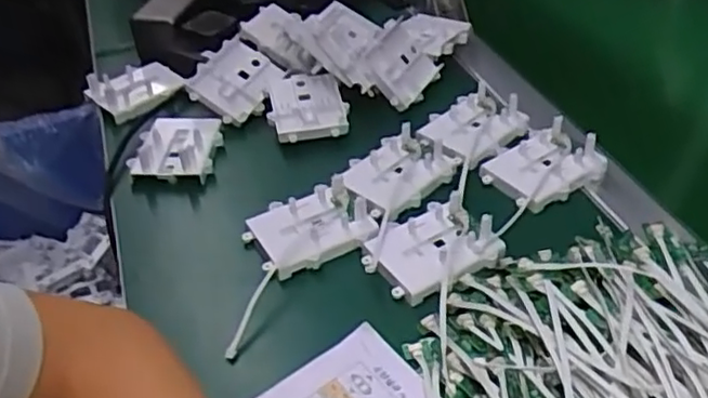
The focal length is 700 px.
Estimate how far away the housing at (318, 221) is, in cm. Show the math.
Edge pixels: (263, 250), (365, 199)
True span ≈ 8.1 cm
Apparent span = √((365 - 263)² + (250 - 199)²) = 114 px
Depth = focal length · true span / apparent span = 700 · 8.1 / 114 = 49.7 cm
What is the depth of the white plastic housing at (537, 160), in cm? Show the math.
Edge pixels: (499, 189), (595, 134)
True span ≈ 8.9 cm
Apparent span = √((595 - 499)² + (189 - 134)²) = 111 px
Depth = focal length · true span / apparent span = 700 · 8.9 / 111 = 56.1 cm
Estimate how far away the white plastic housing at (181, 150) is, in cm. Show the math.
Edge pixels: (126, 162), (212, 161)
True span ≈ 7.4 cm
Apparent span = √((212 - 126)² + (162 - 161)²) = 86 px
Depth = focal length · true span / apparent span = 700 · 7.4 / 86 = 60.2 cm
